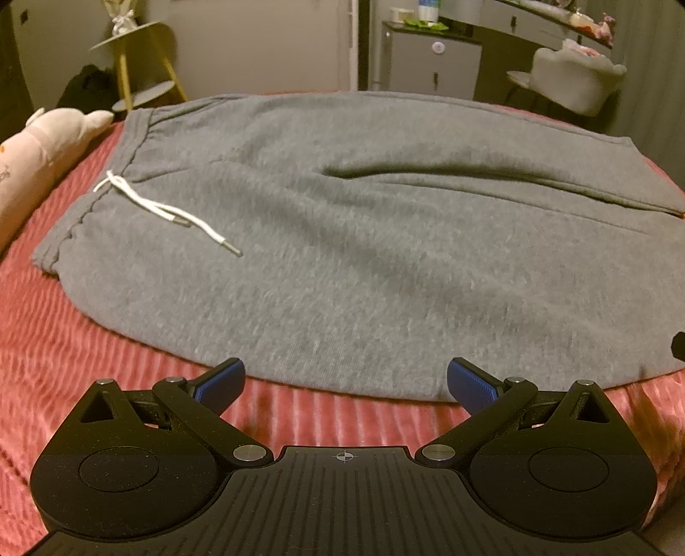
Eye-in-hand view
pixel [400, 112] z-depth - 15.8 inches.
estimated depth of pixel [235, 32] - 50.9 inches.
which nearer pixel [445, 391] or pixel [386, 455] - Pixel [386, 455].
pixel [235, 32] → pixel [386, 455] length - 77.9 inches.
range pixel [190, 300] to pixel [322, 342] - 3.9 inches.
pixel [107, 214] depth (from camera) - 10.5 inches.
range to pixel [190, 300] - 8.3 inches.
